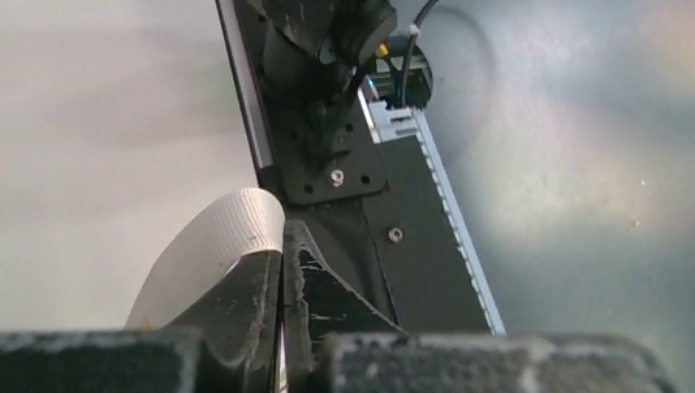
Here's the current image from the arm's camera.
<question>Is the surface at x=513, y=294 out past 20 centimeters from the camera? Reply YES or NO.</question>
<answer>YES</answer>
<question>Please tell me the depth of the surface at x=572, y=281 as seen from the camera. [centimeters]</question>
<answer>Estimated at 40 centimeters.</answer>
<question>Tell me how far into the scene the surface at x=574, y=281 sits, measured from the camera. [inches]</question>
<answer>Approximately 16 inches.</answer>
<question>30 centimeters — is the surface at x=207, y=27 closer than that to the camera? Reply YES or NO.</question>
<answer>NO</answer>
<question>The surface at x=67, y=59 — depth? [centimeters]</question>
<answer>It's roughly 37 centimeters from the lens.</answer>
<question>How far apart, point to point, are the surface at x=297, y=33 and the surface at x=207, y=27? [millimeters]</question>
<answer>About 143 millimeters.</answer>
